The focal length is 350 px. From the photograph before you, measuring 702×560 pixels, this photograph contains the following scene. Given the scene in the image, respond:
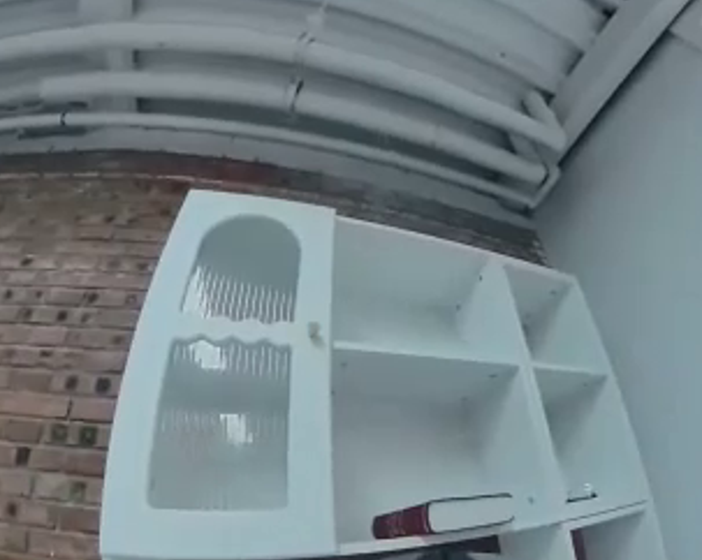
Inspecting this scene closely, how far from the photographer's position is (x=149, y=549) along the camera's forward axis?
12.74 inches

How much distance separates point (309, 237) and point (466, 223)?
3.069 feet

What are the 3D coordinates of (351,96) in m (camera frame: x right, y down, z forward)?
(-0.019, -0.641, 1.231)

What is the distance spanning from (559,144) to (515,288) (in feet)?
2.293

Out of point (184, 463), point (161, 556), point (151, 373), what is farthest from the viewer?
point (151, 373)

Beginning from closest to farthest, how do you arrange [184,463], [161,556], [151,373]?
[161,556] → [184,463] → [151,373]

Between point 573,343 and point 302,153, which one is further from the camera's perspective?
point 302,153

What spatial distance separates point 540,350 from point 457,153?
77.5 cm

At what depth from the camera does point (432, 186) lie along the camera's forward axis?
1.469m

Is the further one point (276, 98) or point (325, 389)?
point (276, 98)

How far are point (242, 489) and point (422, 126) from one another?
1.215 meters

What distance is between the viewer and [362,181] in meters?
1.445

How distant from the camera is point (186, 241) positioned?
0.642 meters

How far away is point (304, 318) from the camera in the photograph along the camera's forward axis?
578 mm

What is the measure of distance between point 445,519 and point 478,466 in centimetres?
37.6

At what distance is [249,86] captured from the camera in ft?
3.759

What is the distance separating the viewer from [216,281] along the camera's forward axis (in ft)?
1.999

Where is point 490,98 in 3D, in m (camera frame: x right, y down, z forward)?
(0.567, -0.838, 1.468)

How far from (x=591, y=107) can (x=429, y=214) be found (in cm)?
80.8

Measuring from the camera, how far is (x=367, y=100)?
1.238 m

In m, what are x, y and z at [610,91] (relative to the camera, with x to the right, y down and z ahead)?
(0.961, -0.832, 1.147)

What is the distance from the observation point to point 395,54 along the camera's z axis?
1378 mm

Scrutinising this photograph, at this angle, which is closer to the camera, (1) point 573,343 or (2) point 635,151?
(1) point 573,343
